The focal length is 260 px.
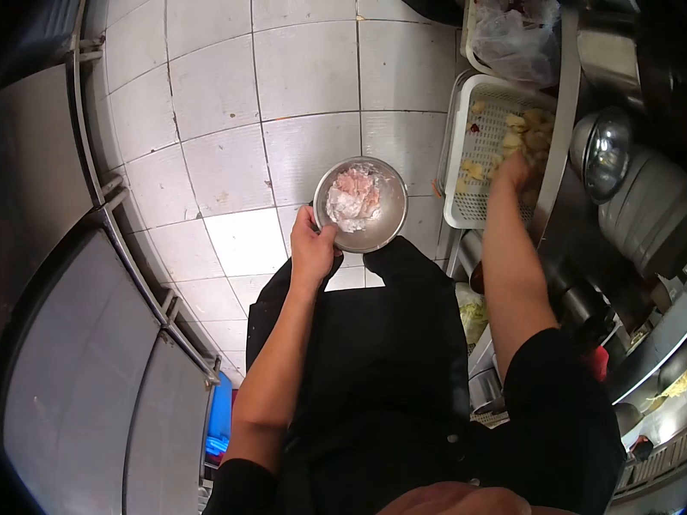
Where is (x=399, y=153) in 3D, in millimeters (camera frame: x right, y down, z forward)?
(178, -342, 806)

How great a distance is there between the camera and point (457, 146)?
44.4 centimetres

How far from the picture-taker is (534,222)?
1.258ft

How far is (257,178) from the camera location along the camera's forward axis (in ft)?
2.745

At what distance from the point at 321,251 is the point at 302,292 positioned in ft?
0.219

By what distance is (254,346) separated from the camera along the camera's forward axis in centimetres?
46.7

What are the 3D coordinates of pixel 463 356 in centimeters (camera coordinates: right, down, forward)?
(24.5, 20.6, 47.8)

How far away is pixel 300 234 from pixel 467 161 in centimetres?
46.8

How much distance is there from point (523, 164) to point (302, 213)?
18.39 inches

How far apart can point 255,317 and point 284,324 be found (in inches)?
5.44

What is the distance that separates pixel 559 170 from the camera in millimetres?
295

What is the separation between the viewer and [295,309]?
0.379 metres

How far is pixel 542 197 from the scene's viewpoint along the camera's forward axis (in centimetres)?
34.9

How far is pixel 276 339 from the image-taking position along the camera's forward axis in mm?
376

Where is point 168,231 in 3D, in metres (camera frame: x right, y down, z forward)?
(-0.747, -0.111, 0.938)

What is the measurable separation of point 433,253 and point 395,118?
601 millimetres

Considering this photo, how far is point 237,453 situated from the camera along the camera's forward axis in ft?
0.850

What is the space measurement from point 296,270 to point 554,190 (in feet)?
1.430
